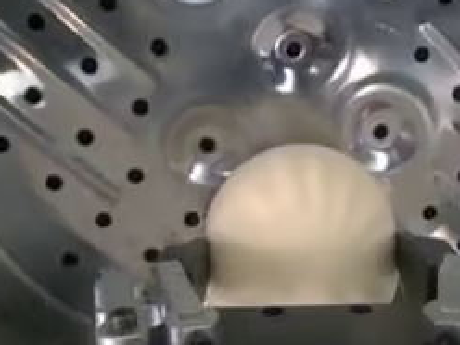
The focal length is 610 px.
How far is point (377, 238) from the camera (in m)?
0.236
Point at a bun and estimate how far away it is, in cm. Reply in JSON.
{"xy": [299, 223], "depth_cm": 23.4}
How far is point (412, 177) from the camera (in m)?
0.263
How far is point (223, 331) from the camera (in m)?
0.163
